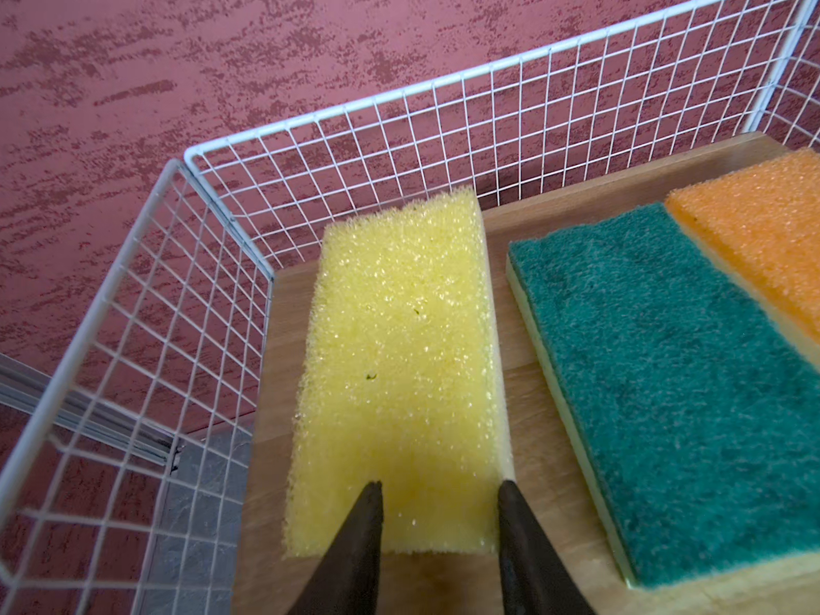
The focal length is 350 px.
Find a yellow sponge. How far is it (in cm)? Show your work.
Position in the image: (399, 359)
Opposite edges: (395, 208), (399, 553)
Apparent span = √((399 - 395)² + (553 - 208)²) = 345 px
Physical span ≈ 11.2 cm
Depth = focal length · physical span / apparent span = 350 · 11.2 / 345 = 11.4 cm
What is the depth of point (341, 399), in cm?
11.1
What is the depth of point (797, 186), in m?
0.14
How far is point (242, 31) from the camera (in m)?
0.27
